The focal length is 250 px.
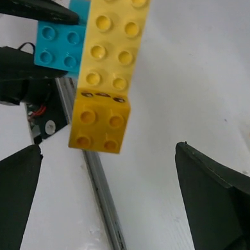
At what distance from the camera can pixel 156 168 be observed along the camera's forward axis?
1.272 feet

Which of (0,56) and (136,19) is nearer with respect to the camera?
(136,19)

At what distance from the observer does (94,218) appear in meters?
0.438

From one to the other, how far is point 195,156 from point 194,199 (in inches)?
0.75

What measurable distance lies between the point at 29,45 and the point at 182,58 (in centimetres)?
39.0

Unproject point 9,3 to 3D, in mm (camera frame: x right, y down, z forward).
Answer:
(-67, -70, 141)

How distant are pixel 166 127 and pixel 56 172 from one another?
0.247 m

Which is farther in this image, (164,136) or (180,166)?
(164,136)

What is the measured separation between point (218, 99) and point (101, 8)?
25.7cm

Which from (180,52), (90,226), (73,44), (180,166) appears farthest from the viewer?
(90,226)

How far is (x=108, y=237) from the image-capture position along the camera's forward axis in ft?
1.383

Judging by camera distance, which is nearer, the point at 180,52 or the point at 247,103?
the point at 247,103

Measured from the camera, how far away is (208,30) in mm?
363

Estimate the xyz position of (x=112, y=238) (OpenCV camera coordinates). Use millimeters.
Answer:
(-21, 186, 417)

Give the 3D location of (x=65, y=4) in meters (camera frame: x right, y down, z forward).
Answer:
(-0.130, -0.264, 0.542)

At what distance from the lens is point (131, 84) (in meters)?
0.426

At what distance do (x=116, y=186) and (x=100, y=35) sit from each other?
32.0 centimetres

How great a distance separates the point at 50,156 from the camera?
51.6cm

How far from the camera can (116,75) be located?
0.149 metres

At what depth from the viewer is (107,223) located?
427mm

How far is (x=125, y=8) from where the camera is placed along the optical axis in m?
0.135

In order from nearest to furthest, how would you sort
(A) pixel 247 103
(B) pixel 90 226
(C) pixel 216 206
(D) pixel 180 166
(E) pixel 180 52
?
1. (C) pixel 216 206
2. (D) pixel 180 166
3. (A) pixel 247 103
4. (E) pixel 180 52
5. (B) pixel 90 226

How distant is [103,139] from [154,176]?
25.6 cm
